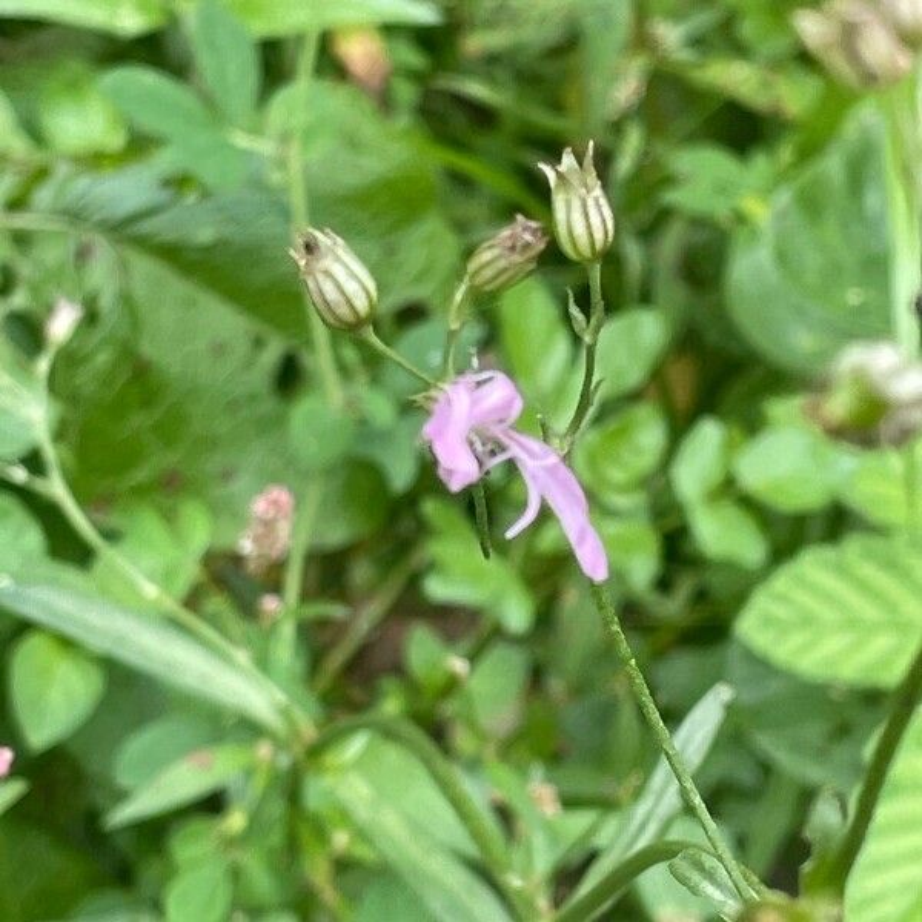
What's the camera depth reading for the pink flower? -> Approximately 19.5cm.
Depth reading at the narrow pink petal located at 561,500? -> Approximately 19.0cm.
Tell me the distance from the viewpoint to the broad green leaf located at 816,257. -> Approximately 32.7cm.
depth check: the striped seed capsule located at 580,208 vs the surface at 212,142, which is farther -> The surface at 212,142.
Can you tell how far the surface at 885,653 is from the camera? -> Approximately 27.6cm.
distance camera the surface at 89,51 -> Approximately 33.6cm.
